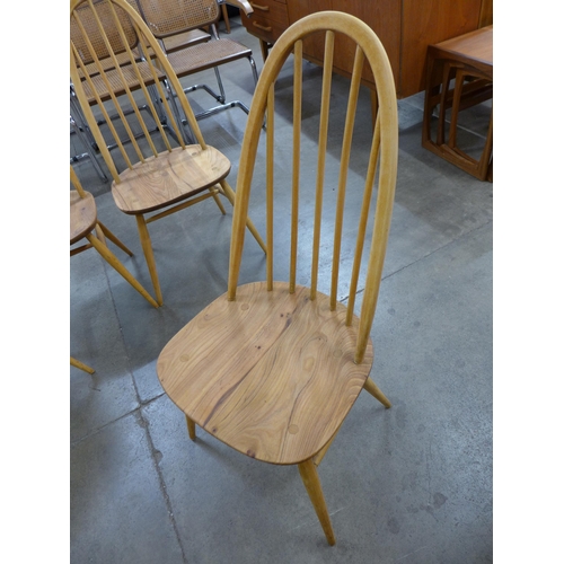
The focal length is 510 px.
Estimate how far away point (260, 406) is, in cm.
88.0
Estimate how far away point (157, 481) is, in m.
1.219
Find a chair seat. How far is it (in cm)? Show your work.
Location: (267, 370)
Edges: (157, 368), (367, 375)
Size in pixels = √((367 - 157)² + (375 - 368)²) = 210 px
Physical size ≈ 38.3 cm
Distance from the camera = focal length · physical size / size in pixels = 510 · 38.3 / 210 = 93.0 cm
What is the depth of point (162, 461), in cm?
125.0
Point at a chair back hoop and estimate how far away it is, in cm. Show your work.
Location: (377, 150)
Edges: (326, 11), (357, 360)
Size in pixels = √((357 - 326)² + (360 - 11)²) = 350 px
Physical size ≈ 53.5 cm
Distance from the camera = focal length · physical size / size in pixels = 510 · 53.5 / 350 = 78.0 cm
